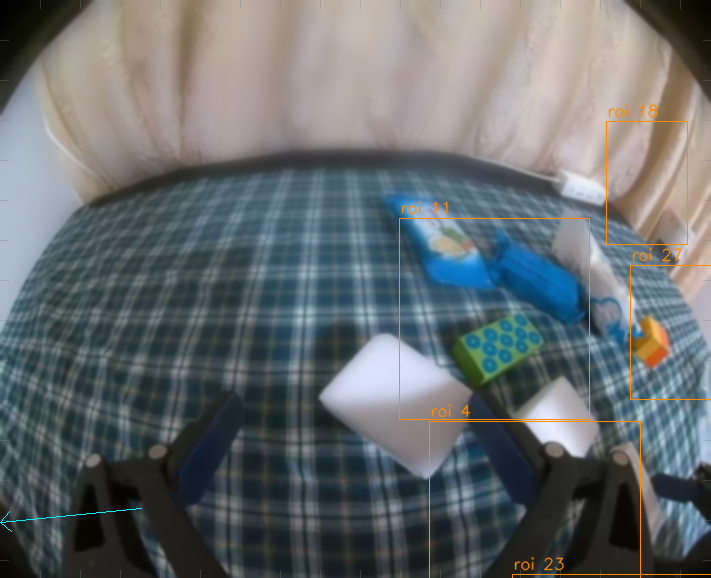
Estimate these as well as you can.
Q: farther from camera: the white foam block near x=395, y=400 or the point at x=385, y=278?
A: point at x=385, y=278
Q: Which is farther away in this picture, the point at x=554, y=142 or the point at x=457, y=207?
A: point at x=554, y=142
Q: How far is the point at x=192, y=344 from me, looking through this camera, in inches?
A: 5.9
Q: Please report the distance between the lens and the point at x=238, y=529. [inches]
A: 3.5
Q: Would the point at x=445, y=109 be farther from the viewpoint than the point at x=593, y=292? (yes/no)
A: Yes
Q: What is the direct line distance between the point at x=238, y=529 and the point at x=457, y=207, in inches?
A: 12.8
